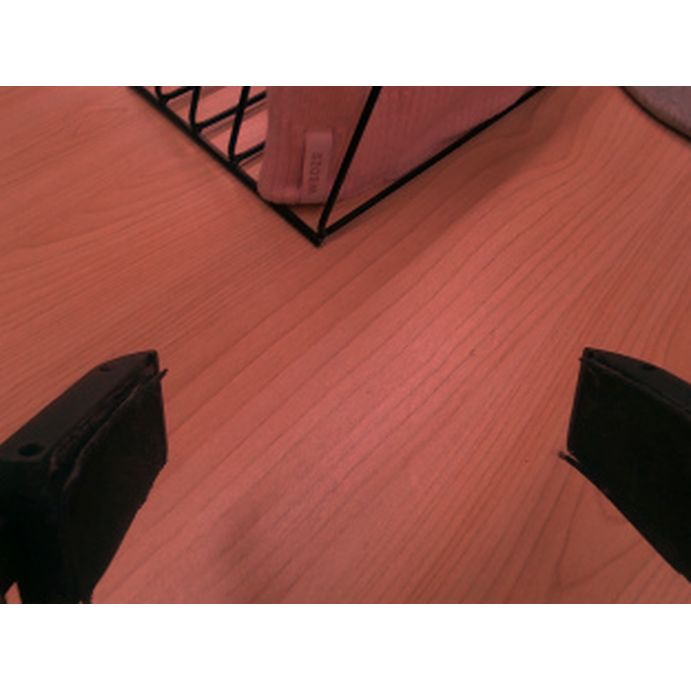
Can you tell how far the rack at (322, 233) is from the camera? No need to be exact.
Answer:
0.20 m
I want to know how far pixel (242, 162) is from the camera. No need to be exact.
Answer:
0.23 m
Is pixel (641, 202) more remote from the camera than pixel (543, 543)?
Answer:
yes
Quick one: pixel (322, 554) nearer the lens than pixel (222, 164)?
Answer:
yes
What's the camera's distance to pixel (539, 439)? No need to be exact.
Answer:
0.17 m
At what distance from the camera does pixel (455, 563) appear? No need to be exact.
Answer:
0.15 m
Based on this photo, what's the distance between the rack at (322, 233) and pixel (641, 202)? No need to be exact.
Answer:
0.15 m
